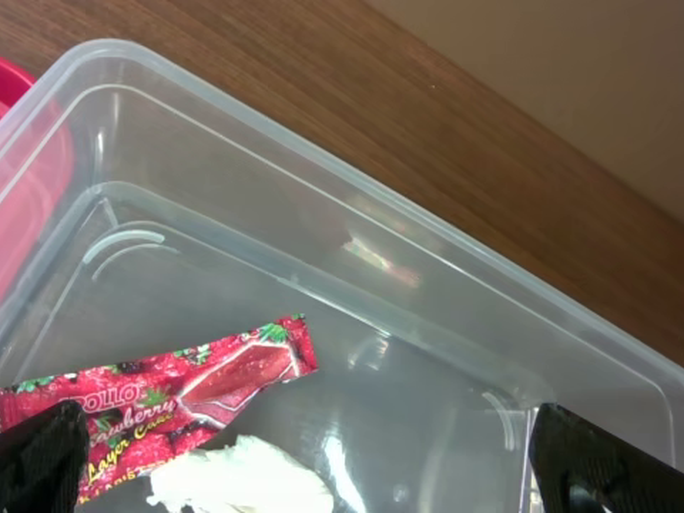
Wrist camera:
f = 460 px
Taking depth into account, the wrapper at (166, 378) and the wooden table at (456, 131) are 0.282 metres apart.
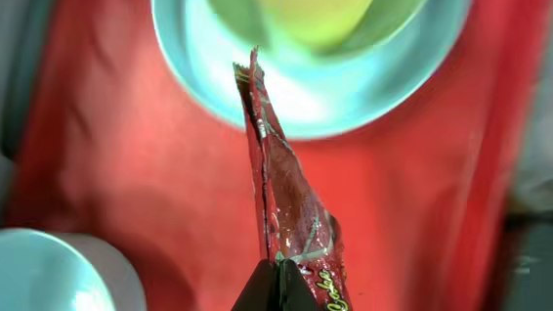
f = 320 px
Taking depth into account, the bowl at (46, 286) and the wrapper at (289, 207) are 0.215 metres apart.
